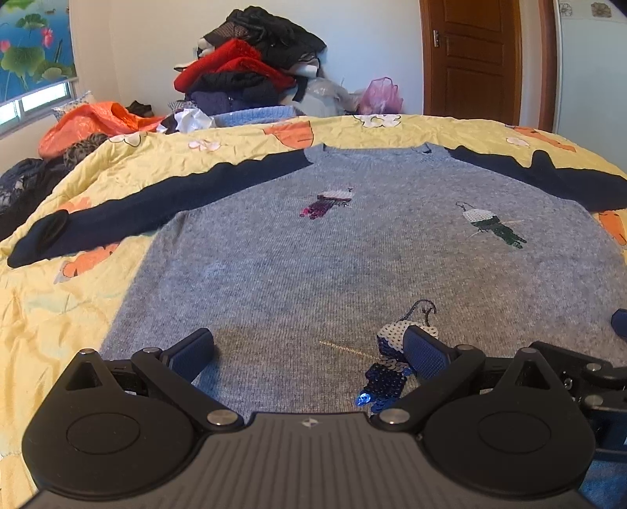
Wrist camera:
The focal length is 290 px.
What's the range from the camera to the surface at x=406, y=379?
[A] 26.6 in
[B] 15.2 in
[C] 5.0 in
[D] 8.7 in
C
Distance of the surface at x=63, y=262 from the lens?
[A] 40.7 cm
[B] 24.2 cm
B
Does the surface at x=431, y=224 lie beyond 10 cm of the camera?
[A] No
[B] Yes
B
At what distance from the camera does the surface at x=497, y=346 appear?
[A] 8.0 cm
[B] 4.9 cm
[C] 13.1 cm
C
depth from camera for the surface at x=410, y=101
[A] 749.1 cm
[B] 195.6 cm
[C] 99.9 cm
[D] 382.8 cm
B
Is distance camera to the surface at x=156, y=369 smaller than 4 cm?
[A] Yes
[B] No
B
